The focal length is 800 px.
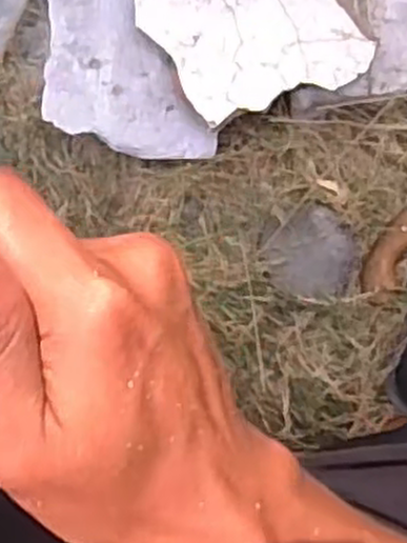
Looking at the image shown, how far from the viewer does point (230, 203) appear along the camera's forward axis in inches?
30.07

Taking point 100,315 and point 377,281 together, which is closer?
point 100,315

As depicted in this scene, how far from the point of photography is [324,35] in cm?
63.8

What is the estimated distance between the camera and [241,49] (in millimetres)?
643

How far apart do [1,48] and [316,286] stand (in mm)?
379

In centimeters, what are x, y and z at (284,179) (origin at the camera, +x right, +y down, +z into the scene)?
(7.8, -8.9, 76.5)

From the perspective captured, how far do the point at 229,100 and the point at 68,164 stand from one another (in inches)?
7.87

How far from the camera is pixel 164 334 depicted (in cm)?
22.1

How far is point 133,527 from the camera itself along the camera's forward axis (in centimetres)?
23.4

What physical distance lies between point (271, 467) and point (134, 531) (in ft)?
0.159

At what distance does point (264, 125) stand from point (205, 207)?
99mm

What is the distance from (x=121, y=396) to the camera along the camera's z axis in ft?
0.695

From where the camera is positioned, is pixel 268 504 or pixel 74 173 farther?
pixel 74 173

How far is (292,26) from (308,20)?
0.046ft

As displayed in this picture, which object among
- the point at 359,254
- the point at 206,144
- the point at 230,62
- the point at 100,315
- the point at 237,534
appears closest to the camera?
the point at 100,315

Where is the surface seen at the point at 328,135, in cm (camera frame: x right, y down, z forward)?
(12.0, -13.1, 75.9)

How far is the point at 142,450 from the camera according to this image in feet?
0.720

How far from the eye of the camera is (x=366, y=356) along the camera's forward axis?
73.9 cm

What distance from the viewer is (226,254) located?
2.475 ft

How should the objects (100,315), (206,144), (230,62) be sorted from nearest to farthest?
(100,315) < (230,62) < (206,144)

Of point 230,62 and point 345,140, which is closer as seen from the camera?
point 230,62

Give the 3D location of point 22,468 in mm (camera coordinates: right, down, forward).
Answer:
(-44, 48, 205)

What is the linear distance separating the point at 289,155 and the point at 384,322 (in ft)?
0.586
